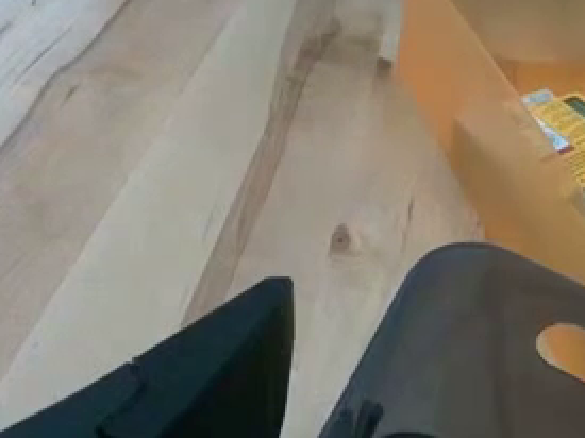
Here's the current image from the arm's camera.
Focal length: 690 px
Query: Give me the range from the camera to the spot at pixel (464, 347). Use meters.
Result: 0.199
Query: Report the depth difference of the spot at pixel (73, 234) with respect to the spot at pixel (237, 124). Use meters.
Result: -0.063
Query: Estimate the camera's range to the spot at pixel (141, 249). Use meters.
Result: 0.272
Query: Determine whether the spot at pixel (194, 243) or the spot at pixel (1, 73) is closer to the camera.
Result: spot at pixel (194, 243)
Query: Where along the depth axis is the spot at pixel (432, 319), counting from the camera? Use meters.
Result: 0.191
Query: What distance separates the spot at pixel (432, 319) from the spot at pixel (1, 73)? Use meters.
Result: 0.241
